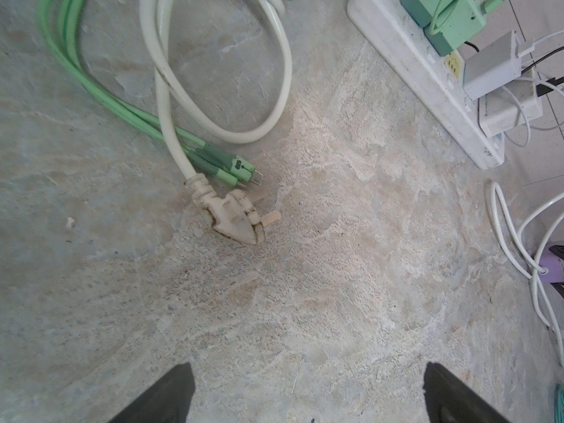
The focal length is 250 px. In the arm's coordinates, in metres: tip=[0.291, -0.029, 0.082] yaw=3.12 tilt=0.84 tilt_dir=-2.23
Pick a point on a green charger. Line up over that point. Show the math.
Green charger: pixel (451, 20)
Going straight down, the gripper lands at: (238, 340)
Offset right in the image ≈ 0.186 m
Offset up in the image ≈ 0.281 m
Image right, in the arm's axes = (cos(yaw), sin(yaw)) = (cos(3.12), sin(3.12)) = (-1.000, 0.022)
Image up, in the arm's axes = (-sin(yaw), cos(yaw)) = (-0.022, -1.000)
Move = offset right · image right + offset up · image up = 0.186 · (-1.000, 0.022) + 0.281 · (-0.022, -1.000) = (-0.192, -0.277) m
Target = tip + move = (0.291, -0.029) + (-0.192, -0.277) = (0.099, -0.306) m
Distance to move = √((-0.192)² + (-0.277)²) = 0.337 m
Lined up to begin with (within 0.02 m)? 0.337 ≥ 0.02, so no
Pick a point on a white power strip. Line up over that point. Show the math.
White power strip: pixel (385, 23)
Going straight down, the gripper lands at: (238, 340)
Offset right in the image ≈ 0.123 m
Offset up in the image ≈ 0.270 m
Image right, in the arm's axes = (cos(yaw), sin(yaw)) = (cos(3.12), sin(3.12)) = (-1.000, 0.022)
Image up, in the arm's axes = (-sin(yaw), cos(yaw)) = (-0.022, -1.000)
Move = offset right · image right + offset up · image up = 0.123 · (-1.000, 0.022) + 0.270 · (-0.022, -1.000) = (-0.129, -0.267) m
Target = tip + move = (0.291, -0.029) + (-0.129, -0.267) = (0.162, -0.296) m
Distance to move = √((-0.129)² + (-0.267)²) = 0.297 m
Lined up to begin with (within 0.02 m)? 0.297 ≥ 0.02, so no
